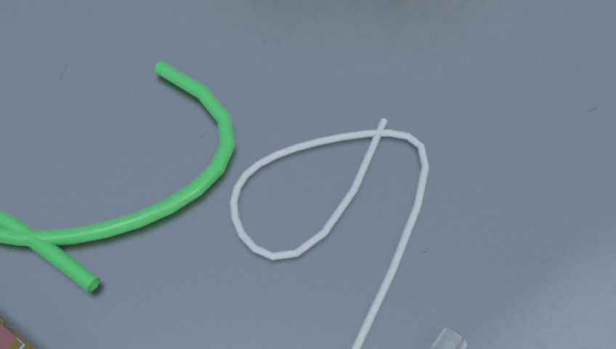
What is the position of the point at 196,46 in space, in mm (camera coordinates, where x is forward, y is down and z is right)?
(343, -65, -56)

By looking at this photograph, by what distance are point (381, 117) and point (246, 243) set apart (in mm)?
89

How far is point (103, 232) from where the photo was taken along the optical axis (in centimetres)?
28.7

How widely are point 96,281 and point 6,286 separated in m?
0.037

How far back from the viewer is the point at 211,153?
1.023ft

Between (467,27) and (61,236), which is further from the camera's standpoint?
(467,27)

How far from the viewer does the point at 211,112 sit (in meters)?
0.318

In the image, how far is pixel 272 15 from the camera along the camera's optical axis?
353 mm

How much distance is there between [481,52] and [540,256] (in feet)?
0.360

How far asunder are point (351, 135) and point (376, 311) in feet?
0.274

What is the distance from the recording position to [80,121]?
12.68 inches

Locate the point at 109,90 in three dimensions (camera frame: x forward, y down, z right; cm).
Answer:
(33.1, -4.1, -9.7)

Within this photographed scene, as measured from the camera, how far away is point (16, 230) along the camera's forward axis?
0.287 meters

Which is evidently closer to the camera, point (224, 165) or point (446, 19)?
point (224, 165)

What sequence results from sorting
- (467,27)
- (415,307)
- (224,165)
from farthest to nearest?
(467,27), (224,165), (415,307)

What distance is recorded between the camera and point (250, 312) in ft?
0.900

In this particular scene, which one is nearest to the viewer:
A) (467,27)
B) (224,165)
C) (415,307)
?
(415,307)

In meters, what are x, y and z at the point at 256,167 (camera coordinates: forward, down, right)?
(0.304, -0.003, -0.023)

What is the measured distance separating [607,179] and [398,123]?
0.314 ft

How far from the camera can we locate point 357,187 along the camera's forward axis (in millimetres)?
298

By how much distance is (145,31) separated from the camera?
0.349 metres

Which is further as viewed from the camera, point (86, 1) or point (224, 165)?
point (86, 1)

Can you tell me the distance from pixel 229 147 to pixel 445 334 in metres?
0.124
